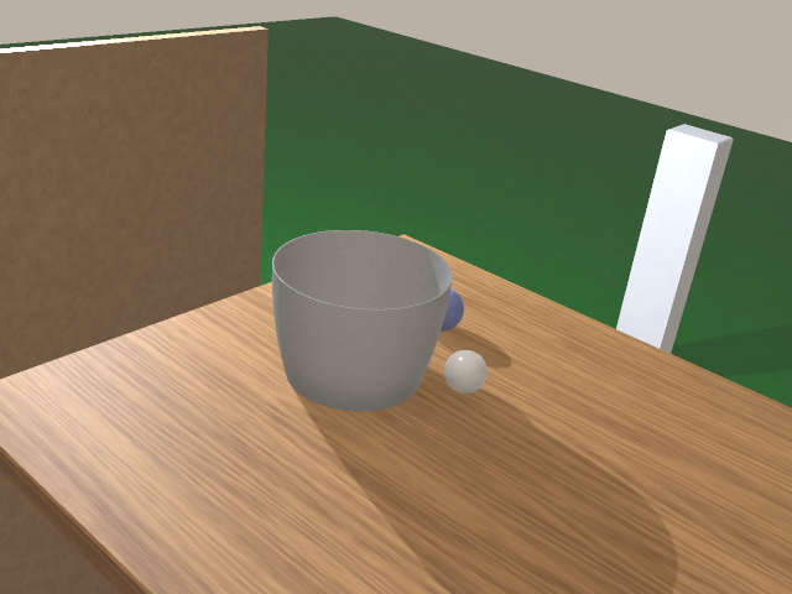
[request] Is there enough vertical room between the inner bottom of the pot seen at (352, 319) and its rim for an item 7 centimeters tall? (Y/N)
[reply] Y
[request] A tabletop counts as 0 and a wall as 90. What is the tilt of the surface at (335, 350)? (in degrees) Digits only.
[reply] 84
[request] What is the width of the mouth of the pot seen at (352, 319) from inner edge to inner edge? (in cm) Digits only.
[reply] 17
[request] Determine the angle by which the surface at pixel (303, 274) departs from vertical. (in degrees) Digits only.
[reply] 6
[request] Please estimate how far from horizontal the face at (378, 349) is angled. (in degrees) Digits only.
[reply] 84
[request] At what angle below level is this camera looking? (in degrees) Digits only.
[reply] 27
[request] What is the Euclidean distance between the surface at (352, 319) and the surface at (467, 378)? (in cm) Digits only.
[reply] 15
